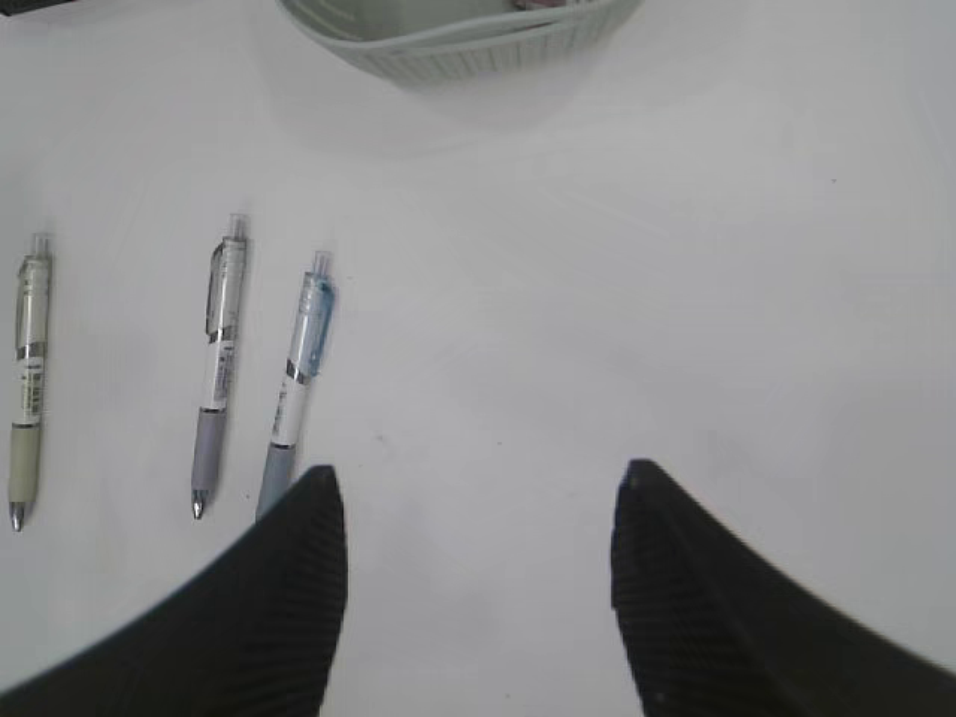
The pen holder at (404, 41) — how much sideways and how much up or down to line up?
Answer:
2 centimeters left and 6 centimeters up
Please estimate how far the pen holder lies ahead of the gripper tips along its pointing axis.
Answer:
17 centimeters
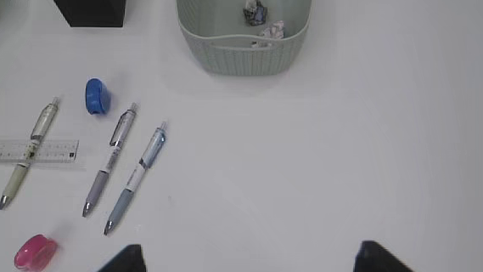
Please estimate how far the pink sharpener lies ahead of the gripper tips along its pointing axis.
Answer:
27 centimeters
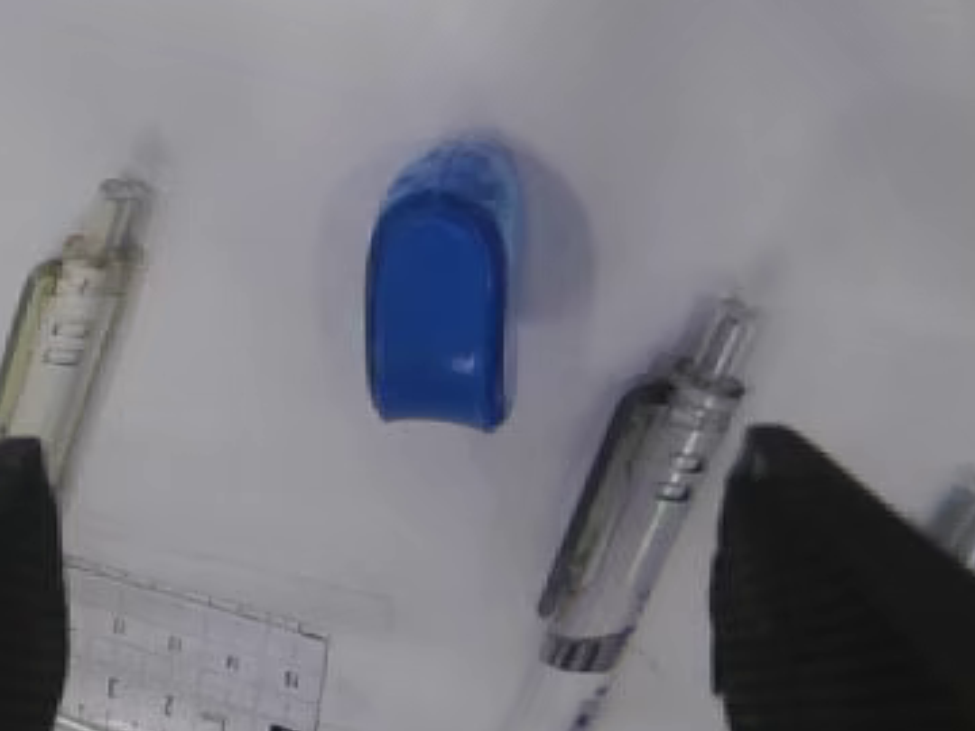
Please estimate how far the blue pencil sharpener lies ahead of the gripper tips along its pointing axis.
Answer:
5 centimeters
